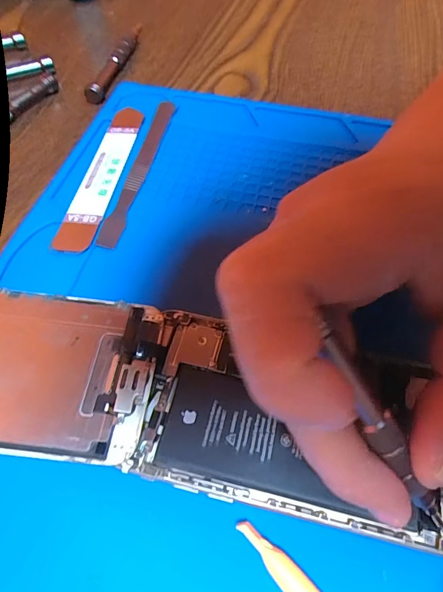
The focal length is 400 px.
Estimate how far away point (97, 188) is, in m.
0.226
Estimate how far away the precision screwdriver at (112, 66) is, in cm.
29.4
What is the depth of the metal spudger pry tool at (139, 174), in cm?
23.3
